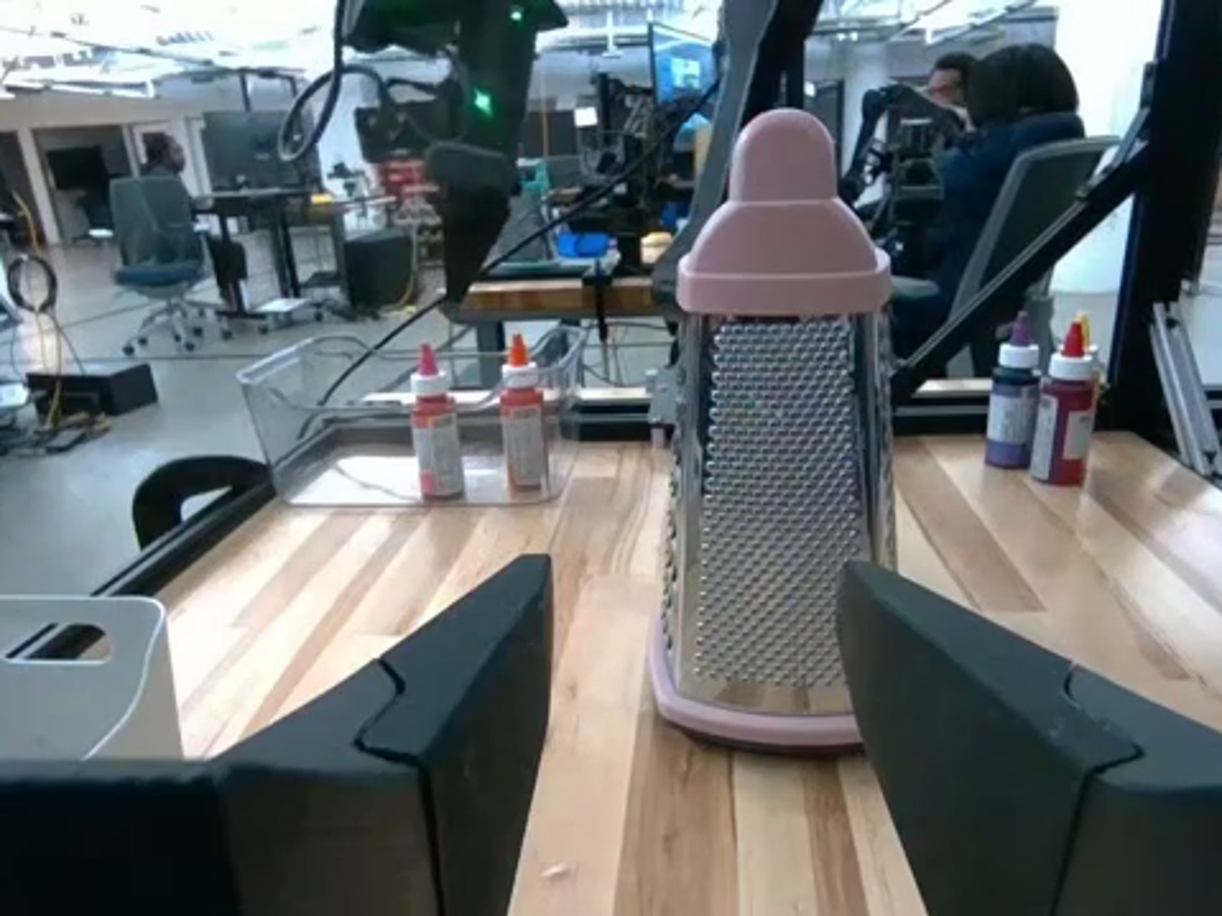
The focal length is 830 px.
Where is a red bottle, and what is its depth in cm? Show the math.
Pixel: (1065, 429)
Endpoints: (1057, 484), (1078, 322)
Apparent size = √((1078 − 1057)² + (484 − 322)²) = 163 px
Actual size ≈ 12.1 cm
Depth = focal length × actual size / apparent size = 830 × 12.1 / 163 = 61.6 cm
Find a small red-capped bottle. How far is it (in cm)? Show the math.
Pixel: (434, 424)
Endpoints: (426, 345), (443, 500)
Apparent size = √((443 − 426)² + (500 − 345)²) = 156 px
Actual size ≈ 12.1 cm
Depth = focal length × actual size / apparent size = 830 × 12.1 / 156 = 64.4 cm
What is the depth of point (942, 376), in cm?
85.1
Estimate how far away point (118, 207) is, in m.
3.95
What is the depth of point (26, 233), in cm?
386.9
